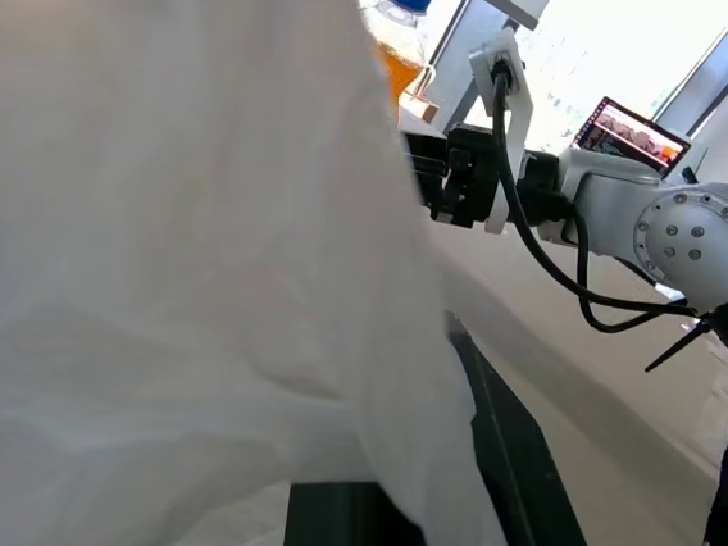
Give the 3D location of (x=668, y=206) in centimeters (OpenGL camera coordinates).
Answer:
(16.0, 3.5, -26.9)

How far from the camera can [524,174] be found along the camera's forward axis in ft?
0.99

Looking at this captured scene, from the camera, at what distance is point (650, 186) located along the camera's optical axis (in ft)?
0.92

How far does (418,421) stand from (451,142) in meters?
0.26

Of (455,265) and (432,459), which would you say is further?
(455,265)

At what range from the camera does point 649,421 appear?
1.092 feet

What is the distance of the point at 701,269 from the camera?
262mm

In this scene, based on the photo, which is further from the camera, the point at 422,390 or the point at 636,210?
the point at 636,210

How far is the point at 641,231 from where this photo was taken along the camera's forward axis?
0.28 metres

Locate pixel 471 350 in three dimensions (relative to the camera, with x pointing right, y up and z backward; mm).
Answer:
(16, -12, -78)

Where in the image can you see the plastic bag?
[165,254]

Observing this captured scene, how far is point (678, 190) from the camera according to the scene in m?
0.27

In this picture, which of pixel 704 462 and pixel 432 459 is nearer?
pixel 432 459

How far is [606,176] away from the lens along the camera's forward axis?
0.961ft

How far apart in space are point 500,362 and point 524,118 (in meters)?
0.14

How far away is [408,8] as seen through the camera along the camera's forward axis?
302 mm

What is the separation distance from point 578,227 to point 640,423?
0.442ft

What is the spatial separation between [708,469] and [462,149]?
0.25 meters
